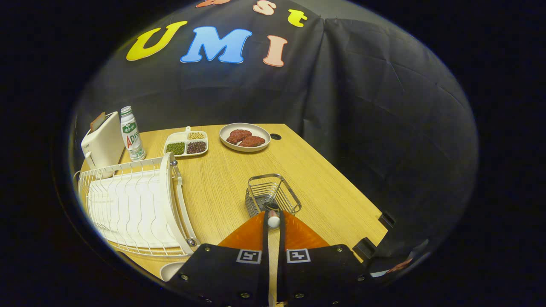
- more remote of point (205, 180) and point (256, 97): point (256, 97)
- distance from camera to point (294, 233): 94 millimetres
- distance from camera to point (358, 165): 830 millimetres
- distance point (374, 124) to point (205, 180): 901 millimetres
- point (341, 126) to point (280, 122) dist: 441 millimetres
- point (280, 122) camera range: 1002 millimetres
